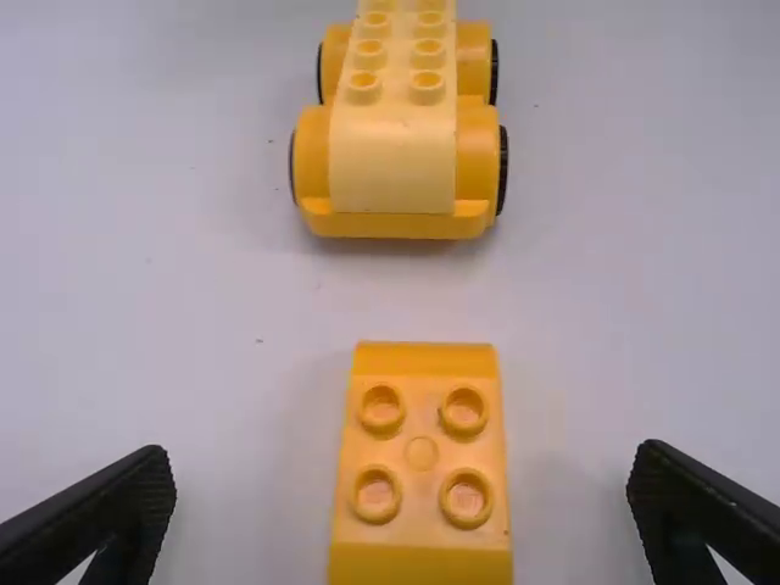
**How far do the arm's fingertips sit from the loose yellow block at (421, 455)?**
0.8 centimetres

